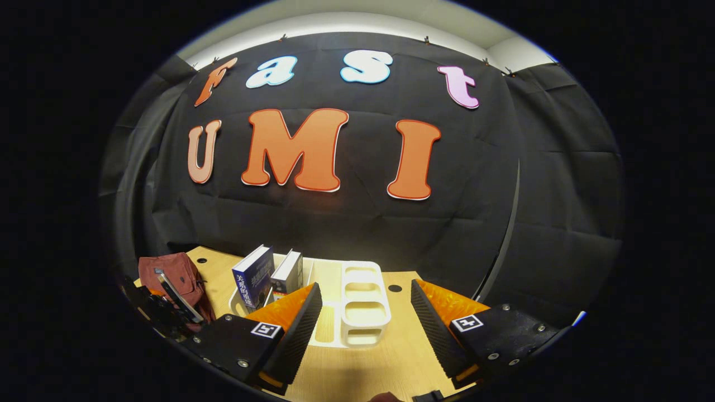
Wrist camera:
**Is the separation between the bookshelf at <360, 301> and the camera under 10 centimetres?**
No.

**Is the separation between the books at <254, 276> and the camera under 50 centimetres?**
Yes.

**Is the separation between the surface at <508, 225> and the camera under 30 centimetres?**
No.

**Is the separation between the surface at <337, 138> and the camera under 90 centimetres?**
Yes.

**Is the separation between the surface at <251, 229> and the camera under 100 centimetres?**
Yes.

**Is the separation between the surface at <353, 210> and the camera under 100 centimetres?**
Yes.

